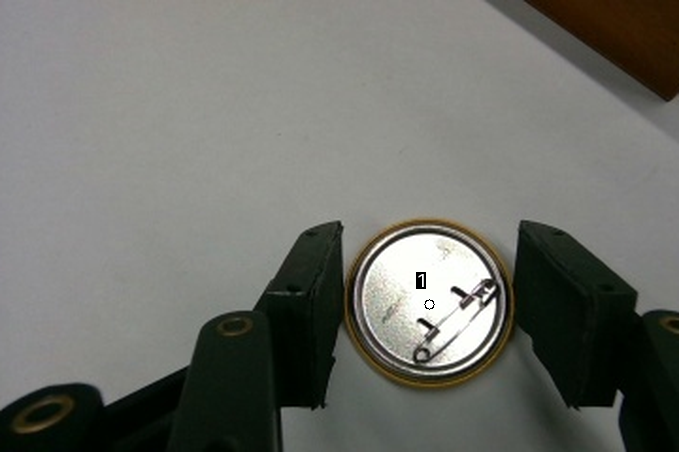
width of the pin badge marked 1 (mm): 36
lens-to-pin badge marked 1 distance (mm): 90
